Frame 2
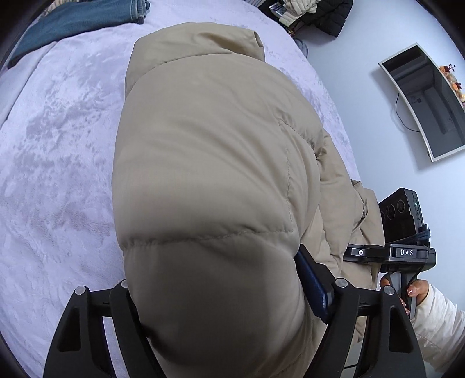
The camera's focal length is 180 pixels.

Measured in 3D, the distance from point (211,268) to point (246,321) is 3.1 centimeters.
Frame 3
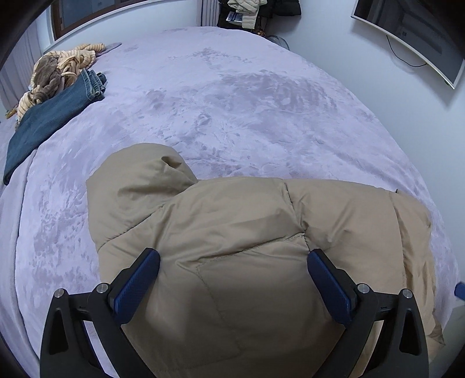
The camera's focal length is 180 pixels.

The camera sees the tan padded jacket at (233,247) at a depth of 10.9 centimeters.
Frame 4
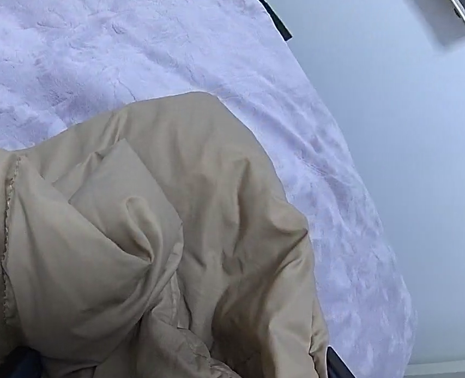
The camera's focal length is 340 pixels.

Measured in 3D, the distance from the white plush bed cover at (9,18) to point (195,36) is 20.3 centimeters.
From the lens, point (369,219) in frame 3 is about 12.7 centimeters away.
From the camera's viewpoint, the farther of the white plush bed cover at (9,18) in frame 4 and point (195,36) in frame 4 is point (195,36) in frame 4.
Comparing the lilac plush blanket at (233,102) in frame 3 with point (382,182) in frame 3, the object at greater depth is the lilac plush blanket at (233,102) in frame 3.
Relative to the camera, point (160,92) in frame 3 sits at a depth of 29.4 centimeters.
